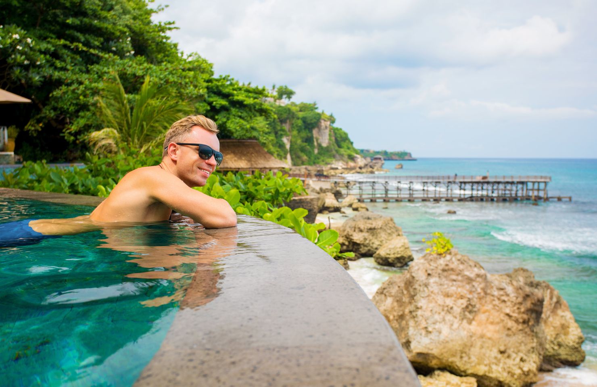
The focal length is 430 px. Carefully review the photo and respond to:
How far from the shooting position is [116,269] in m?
2.04

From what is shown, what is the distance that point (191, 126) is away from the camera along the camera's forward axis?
3070 millimetres

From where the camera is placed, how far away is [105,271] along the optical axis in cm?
201

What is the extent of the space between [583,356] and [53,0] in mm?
20022

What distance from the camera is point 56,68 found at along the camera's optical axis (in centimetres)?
1570

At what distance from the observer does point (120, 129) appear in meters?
11.7

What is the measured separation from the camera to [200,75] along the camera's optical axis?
768 inches

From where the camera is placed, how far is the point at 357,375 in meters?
0.92

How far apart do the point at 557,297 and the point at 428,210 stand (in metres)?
30.4

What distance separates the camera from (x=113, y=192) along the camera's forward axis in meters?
3.23

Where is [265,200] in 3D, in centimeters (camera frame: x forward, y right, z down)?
(555, -42, 10)

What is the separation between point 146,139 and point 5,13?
11008mm

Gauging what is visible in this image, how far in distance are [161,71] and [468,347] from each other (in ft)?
43.0

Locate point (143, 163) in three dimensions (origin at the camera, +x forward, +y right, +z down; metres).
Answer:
(7.02, -2.52, -0.48)

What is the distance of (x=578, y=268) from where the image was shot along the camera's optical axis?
20625 mm

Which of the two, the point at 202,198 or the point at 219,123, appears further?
the point at 219,123

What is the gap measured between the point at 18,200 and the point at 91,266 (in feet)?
10.8

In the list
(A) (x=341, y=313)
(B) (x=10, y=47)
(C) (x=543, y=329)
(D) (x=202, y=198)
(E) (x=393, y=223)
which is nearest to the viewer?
(A) (x=341, y=313)

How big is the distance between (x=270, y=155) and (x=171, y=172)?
55.1 feet

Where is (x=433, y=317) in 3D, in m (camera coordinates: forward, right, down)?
(7.03, 2.20, 2.02)

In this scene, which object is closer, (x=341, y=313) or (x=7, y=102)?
(x=341, y=313)

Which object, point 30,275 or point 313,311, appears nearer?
point 313,311

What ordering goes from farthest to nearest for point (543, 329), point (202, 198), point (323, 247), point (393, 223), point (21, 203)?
point (393, 223)
point (543, 329)
point (21, 203)
point (323, 247)
point (202, 198)
